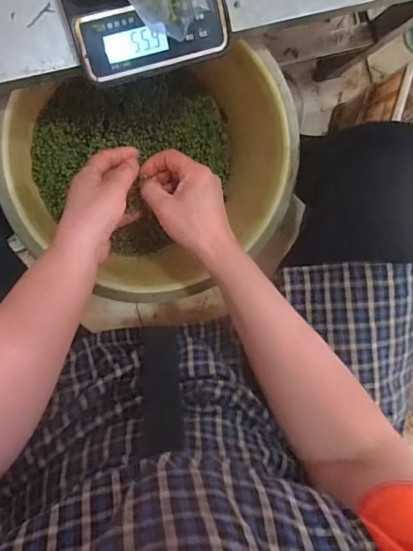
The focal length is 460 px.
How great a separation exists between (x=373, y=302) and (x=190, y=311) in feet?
1.667

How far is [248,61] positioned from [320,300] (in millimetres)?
309

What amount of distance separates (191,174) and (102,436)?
250mm

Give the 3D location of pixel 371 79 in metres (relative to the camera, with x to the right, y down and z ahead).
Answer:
(0.360, -0.434, 0.988)

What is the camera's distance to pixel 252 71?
0.560 metres

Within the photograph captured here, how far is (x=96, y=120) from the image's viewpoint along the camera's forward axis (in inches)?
24.22

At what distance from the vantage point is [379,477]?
0.376 metres

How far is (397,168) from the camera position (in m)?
0.451

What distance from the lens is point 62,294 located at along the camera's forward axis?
38.3 cm

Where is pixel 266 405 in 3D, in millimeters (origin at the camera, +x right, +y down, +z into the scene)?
(52, 114, 440)

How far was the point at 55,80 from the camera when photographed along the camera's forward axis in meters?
0.592

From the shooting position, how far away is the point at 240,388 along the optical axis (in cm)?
43.3

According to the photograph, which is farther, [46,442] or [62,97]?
[62,97]

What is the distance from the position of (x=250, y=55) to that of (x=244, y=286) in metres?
0.304

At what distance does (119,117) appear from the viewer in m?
0.627

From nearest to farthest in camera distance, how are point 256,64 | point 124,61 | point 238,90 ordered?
point 124,61
point 256,64
point 238,90

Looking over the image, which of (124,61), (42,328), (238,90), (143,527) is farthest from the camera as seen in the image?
(238,90)

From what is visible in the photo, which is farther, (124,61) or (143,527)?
(124,61)

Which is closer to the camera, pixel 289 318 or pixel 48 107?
pixel 289 318

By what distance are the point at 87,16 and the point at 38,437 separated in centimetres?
38.3

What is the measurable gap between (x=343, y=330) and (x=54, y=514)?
0.951 feet

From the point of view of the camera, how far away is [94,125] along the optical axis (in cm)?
61.3

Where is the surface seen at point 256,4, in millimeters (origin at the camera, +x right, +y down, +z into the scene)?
(54, -287, 456)
